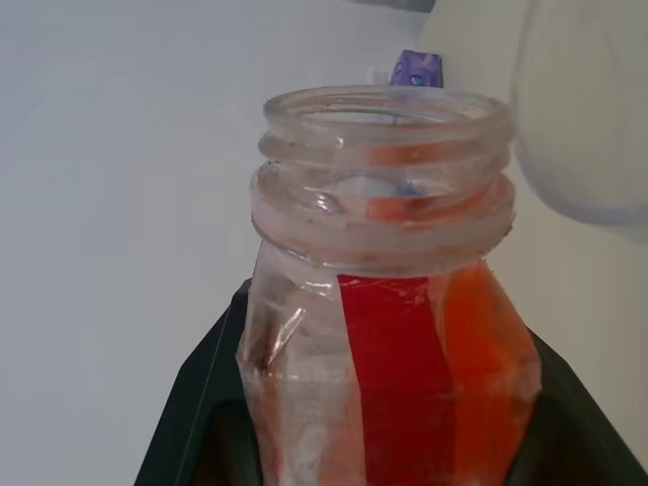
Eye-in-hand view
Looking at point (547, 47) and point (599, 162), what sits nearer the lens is point (599, 162).
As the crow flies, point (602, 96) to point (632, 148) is 5.1 cm.
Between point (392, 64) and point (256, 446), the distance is 74.5 cm.
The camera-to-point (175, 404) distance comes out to 6.2 cm.
